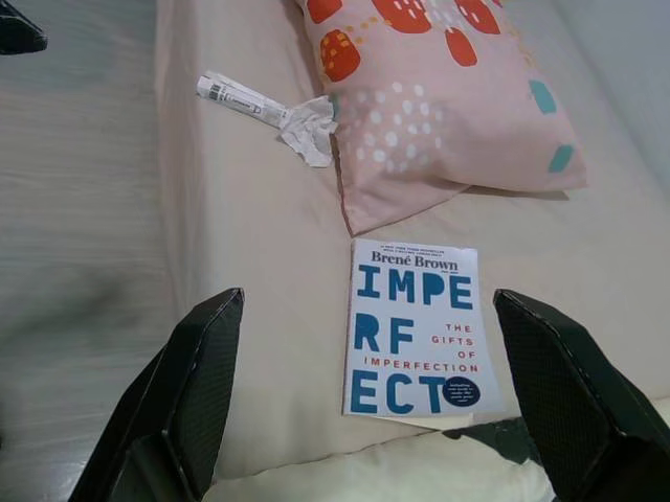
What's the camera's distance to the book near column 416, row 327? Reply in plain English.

Its depth is about 47.0 centimeters.

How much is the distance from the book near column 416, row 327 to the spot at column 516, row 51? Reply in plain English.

Just about 42.9 centimeters.

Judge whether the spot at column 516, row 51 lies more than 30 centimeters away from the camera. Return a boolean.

True

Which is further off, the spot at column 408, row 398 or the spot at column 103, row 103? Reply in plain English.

The spot at column 103, row 103 is the farther one.

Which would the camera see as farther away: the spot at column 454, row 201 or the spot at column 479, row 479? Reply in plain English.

The spot at column 454, row 201.

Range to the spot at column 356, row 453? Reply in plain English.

39.2 centimeters from the camera.

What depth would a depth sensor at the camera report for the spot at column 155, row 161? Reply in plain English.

The camera is 98.6 centimeters from the spot at column 155, row 161.

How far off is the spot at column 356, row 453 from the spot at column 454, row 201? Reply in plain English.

Looks like 37.3 centimeters.

